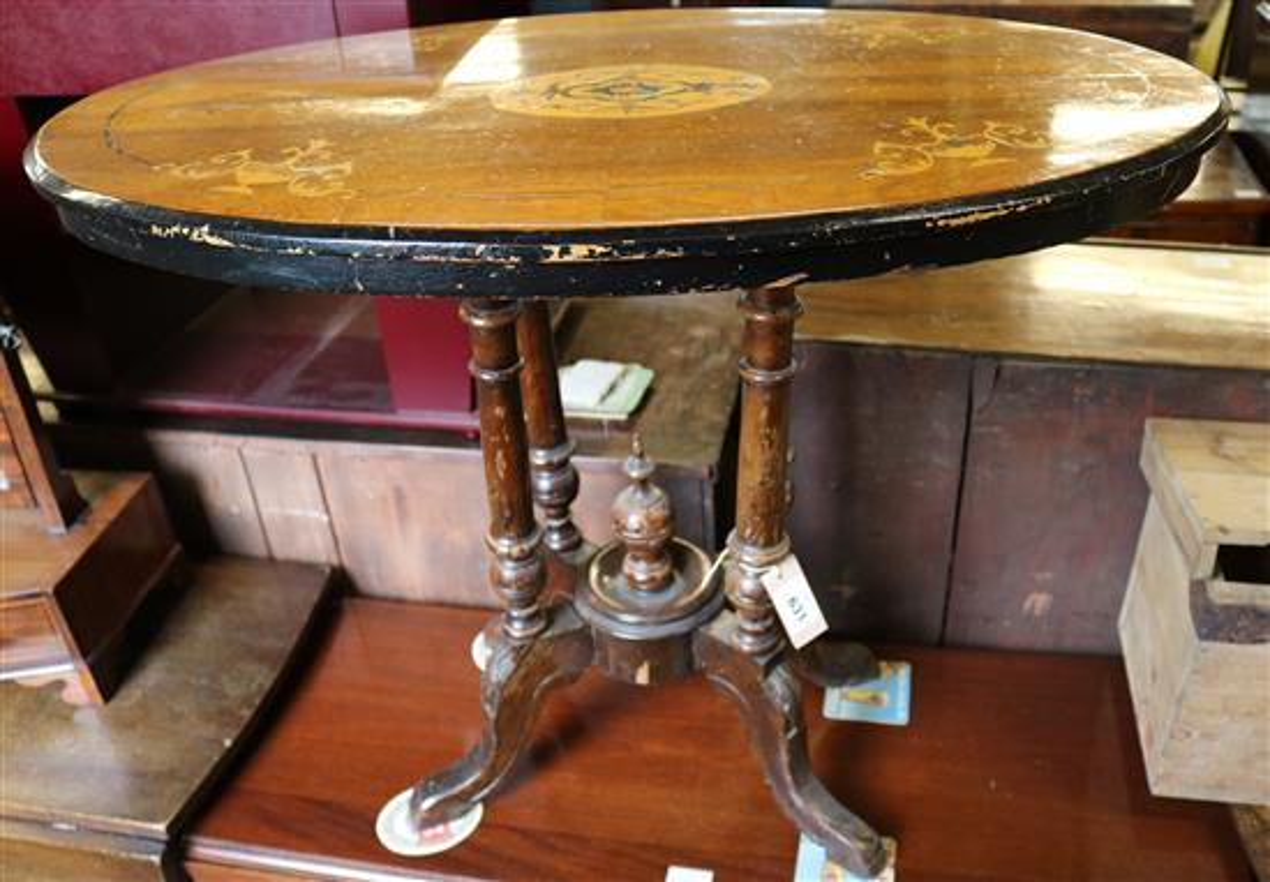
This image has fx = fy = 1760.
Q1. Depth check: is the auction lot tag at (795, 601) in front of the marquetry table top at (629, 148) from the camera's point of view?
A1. no

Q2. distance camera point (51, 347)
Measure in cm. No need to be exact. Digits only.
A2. 188

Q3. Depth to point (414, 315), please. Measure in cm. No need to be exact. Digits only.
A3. 173

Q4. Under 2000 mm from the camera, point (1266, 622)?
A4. yes

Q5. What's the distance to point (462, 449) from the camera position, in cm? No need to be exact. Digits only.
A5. 174

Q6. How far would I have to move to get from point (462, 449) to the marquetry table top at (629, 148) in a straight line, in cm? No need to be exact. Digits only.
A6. 60

